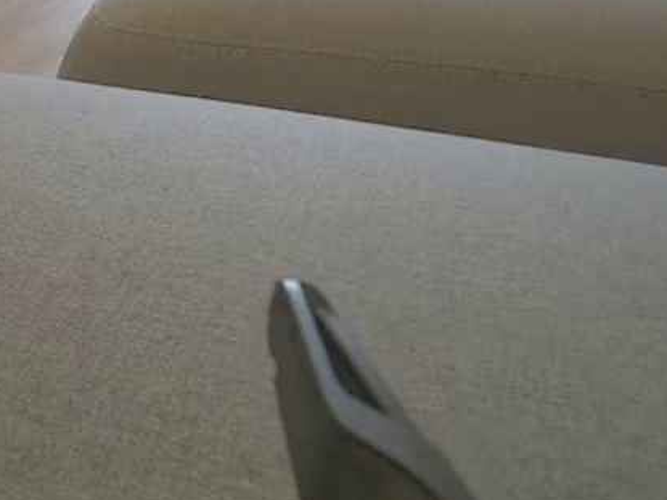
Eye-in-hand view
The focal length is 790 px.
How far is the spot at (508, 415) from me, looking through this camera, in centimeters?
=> 19.9cm
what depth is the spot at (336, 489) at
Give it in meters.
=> 0.085m
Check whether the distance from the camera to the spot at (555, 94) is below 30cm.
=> No
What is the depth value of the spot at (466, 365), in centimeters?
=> 21.1cm
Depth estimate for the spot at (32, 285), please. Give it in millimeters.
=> 213mm
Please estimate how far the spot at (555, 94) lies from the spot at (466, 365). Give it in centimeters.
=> 34.0cm
